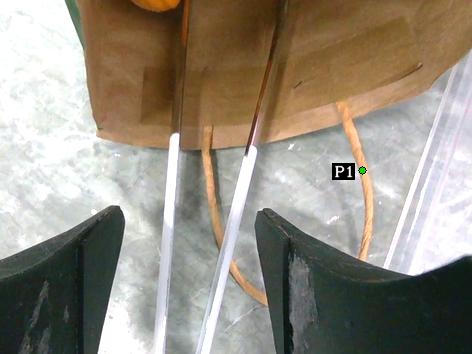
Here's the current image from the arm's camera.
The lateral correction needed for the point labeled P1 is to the right.
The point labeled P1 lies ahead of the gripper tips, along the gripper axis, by 4 centimetres.
